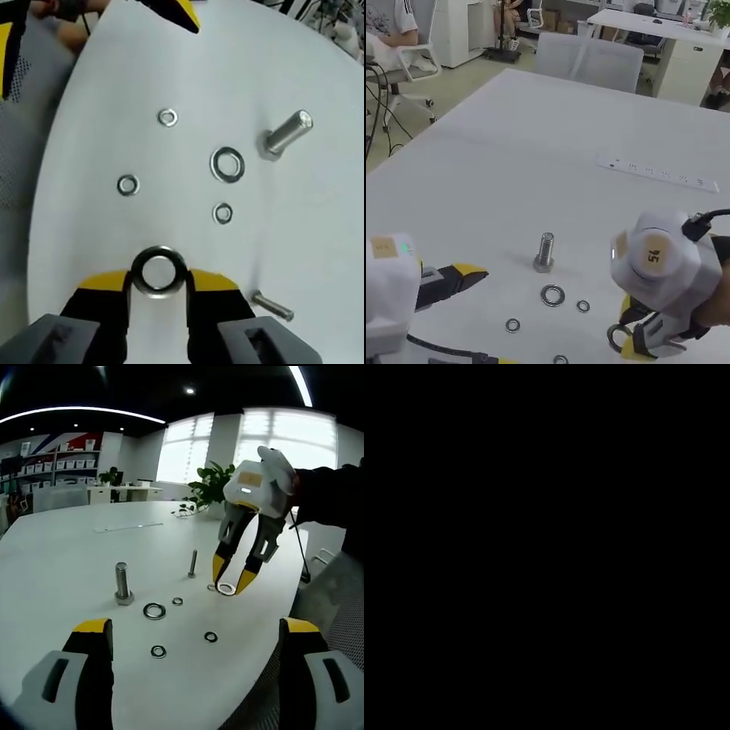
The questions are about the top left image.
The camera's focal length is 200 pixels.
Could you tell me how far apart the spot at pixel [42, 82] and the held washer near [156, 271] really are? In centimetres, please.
23.1 centimetres
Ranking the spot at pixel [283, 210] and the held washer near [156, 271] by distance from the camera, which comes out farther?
The spot at pixel [283, 210]
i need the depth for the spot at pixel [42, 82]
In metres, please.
0.168 metres
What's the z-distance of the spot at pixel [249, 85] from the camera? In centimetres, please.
22.3 centimetres
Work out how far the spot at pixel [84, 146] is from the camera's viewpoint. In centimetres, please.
17.3 centimetres
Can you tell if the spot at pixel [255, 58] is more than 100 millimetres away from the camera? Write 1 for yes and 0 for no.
1
